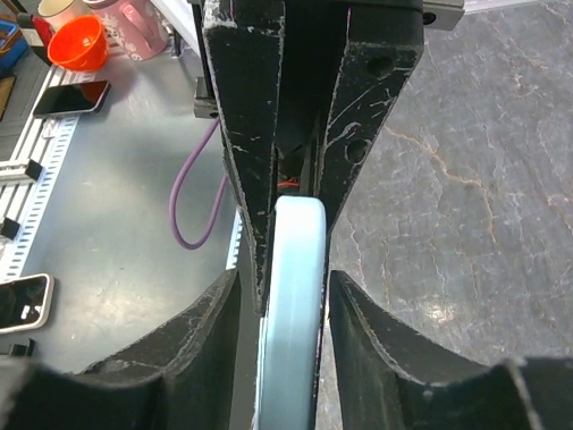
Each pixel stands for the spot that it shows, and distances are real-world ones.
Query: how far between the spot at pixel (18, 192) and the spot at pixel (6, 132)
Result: 1746 mm.
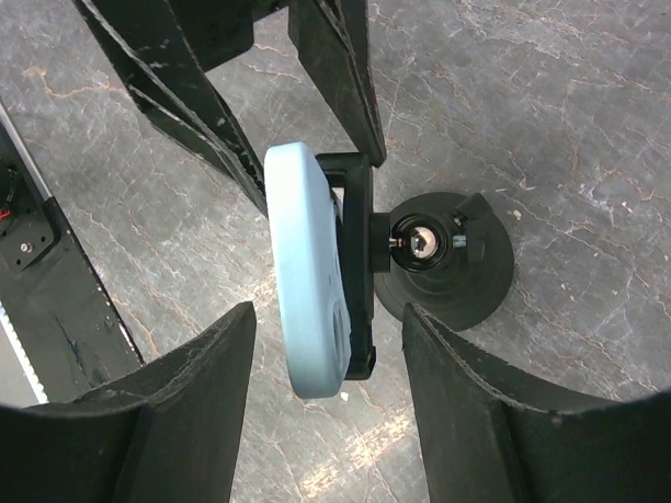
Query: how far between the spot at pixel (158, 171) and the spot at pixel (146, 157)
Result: 22 mm.
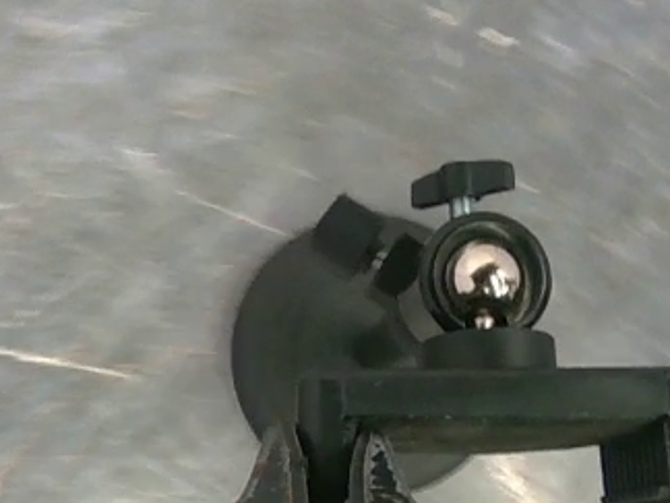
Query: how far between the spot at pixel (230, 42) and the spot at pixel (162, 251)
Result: 93 mm.
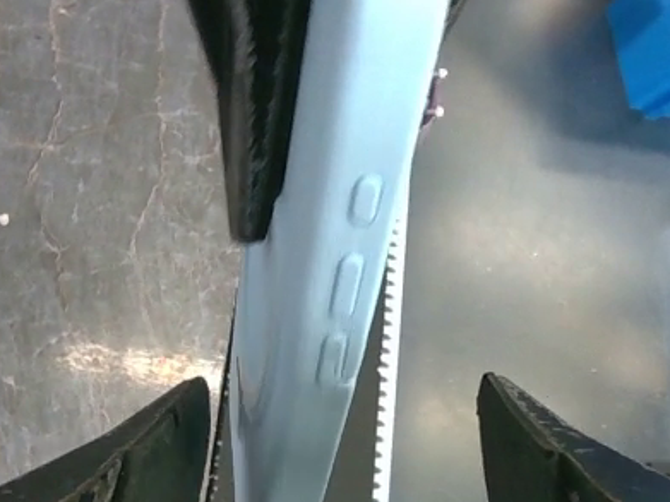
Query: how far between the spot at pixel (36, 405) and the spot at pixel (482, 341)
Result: 333 mm.
